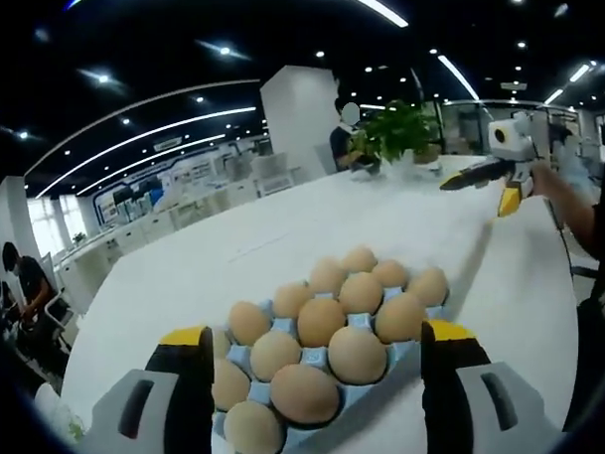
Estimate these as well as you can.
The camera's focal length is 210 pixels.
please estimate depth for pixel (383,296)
The camera depth at pixel (383,296) is 179 millimetres.
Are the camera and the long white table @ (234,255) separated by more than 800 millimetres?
Nope.
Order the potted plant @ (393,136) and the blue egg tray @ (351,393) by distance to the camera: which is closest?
Between the potted plant @ (393,136) and the blue egg tray @ (351,393), the lens is nearest to the blue egg tray.
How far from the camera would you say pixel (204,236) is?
The distance between the lens and pixel (204,236) is 652 millimetres.
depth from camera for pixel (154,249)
Pixel (154,249) is at a depth of 670 millimetres.
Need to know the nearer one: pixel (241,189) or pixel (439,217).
Of pixel (241,189) and pixel (439,217), nearest the camera position is pixel (439,217).
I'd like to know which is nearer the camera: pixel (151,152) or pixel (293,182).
In the comparison between pixel (151,152) and pixel (293,182), the closer to the camera is pixel (293,182).
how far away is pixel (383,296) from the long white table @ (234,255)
Measured point to point, the long white table @ (234,255) and pixel (383,296) are 351 millimetres apart.
